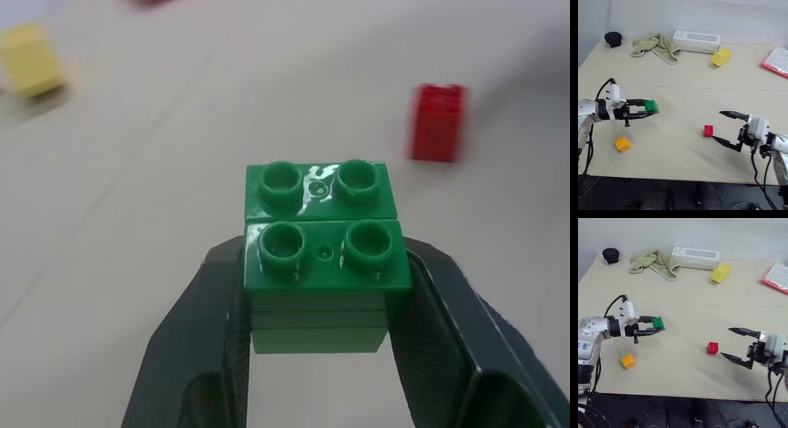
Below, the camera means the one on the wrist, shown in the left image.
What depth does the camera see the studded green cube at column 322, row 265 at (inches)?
~3.1 in

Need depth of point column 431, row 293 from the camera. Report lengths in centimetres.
~7.1 cm

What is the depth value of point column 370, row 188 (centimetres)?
~8.4 cm

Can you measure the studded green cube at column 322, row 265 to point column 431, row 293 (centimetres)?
~2.0 cm

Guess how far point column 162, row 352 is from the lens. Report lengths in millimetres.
~61 mm

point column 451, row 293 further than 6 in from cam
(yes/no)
no

